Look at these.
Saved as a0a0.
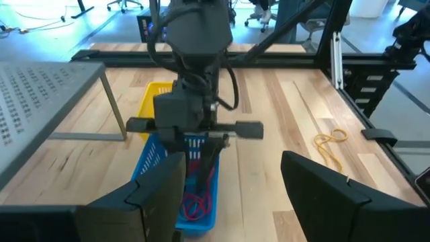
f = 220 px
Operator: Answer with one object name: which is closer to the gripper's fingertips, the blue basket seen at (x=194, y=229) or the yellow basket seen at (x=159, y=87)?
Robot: The blue basket.
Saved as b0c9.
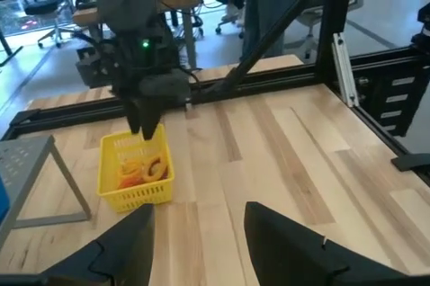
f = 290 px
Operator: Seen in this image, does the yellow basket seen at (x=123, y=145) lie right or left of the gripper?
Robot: Left.
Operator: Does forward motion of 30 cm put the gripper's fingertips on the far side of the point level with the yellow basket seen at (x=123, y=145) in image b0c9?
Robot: No.
